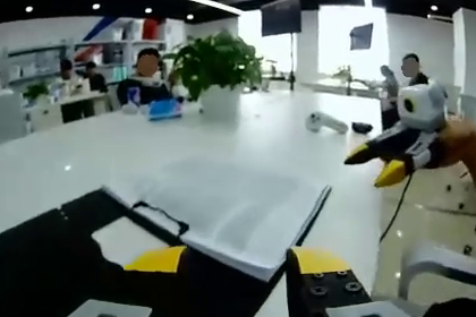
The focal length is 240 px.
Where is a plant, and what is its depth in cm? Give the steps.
Location: (221, 59)
Edge pixels: (173, 74), (255, 54)
Size in pixels = √((255 - 173)² + (74 - 54)²) = 84 px
Real size ≈ 28.0 cm
Depth = focal length × real size / size in pixels = 240 × 28.0 / 84 = 80.0 cm
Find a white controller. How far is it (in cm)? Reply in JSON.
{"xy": [317, 119], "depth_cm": 69.5}
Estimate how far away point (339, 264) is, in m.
0.084
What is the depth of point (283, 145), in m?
0.577
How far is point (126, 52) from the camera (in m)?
4.450
